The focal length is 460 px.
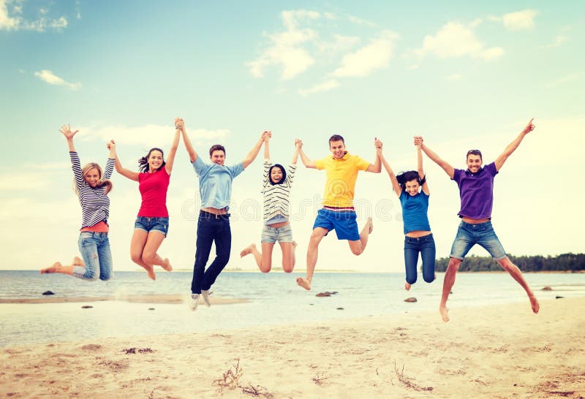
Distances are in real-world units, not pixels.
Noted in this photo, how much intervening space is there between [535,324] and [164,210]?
73.3 feet

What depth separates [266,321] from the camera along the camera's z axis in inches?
1321

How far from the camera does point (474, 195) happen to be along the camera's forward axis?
9.33 meters

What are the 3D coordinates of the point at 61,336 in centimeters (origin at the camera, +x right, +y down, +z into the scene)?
(-1359, 808, 2684)

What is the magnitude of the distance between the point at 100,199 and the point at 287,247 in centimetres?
416

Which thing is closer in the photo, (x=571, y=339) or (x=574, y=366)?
(x=574, y=366)

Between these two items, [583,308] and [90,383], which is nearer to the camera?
[90,383]

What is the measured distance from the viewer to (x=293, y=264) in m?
10.6

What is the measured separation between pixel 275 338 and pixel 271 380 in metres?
6.47

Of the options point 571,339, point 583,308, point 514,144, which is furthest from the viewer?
point 583,308

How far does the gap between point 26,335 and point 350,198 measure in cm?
2527

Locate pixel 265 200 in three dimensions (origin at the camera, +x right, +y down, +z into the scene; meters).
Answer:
(-0.63, 0.03, 10.69)

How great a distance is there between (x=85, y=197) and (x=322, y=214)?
16.2ft

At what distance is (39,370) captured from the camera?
16.5 meters

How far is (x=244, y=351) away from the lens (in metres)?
19.8

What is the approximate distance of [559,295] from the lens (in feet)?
156

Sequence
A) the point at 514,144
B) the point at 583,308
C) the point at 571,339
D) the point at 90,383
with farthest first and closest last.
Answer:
the point at 583,308 > the point at 571,339 > the point at 90,383 > the point at 514,144

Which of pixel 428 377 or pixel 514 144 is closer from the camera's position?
pixel 514 144

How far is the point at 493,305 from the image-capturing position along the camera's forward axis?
34.5 m

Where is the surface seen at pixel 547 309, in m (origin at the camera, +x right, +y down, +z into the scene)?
(16.45, 7.10, 29.41)

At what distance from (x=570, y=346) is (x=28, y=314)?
120ft

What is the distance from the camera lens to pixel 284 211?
10539 mm

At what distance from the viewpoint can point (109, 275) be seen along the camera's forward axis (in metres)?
9.55
